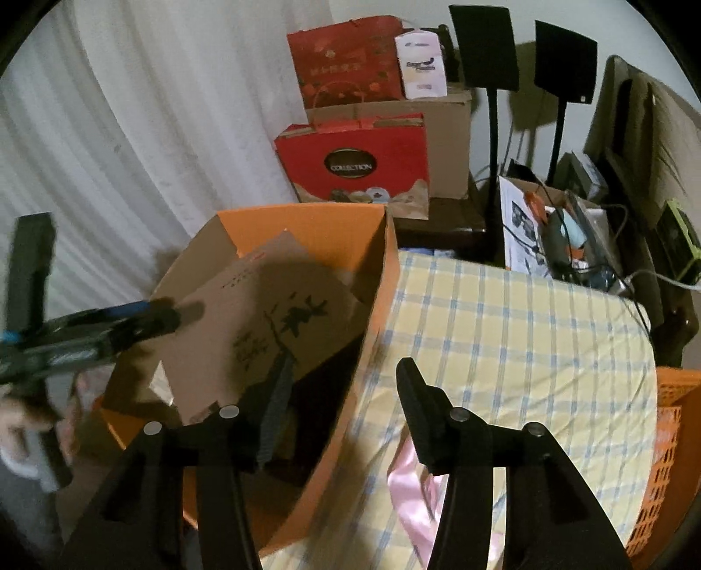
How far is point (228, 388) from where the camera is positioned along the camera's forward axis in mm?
194

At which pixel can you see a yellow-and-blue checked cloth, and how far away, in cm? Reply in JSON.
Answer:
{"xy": [504, 329], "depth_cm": 23.4}

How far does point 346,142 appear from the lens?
1.594ft

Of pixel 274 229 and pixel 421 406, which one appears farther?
pixel 274 229

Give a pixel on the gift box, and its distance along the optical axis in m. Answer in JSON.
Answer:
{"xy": [272, 316], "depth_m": 0.229}

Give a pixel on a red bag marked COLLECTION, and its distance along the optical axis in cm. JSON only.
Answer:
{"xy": [355, 162], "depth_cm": 52.2}

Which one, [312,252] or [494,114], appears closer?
[312,252]

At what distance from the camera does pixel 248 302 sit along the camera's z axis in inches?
9.47

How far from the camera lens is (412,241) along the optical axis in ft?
2.030

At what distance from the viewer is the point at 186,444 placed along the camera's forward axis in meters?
0.061

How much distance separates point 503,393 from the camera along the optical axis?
0.200 m

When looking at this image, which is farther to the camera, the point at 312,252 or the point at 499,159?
the point at 499,159

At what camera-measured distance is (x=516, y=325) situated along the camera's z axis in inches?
9.16

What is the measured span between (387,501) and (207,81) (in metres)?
0.569

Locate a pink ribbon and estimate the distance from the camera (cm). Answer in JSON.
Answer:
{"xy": [408, 482], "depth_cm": 17.7}

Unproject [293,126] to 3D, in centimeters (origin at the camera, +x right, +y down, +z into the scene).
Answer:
(-11.9, -39.0, 54.7)

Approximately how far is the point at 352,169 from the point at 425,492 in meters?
0.564

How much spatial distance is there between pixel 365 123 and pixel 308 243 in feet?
1.090

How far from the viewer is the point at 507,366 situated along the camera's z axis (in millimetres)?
213

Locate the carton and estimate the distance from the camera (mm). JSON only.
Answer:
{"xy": [307, 228], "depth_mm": 288}

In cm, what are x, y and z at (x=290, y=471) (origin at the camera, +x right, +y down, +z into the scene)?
(-4.7, 16.0, 19.7)

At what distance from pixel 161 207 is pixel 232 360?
0.979 ft
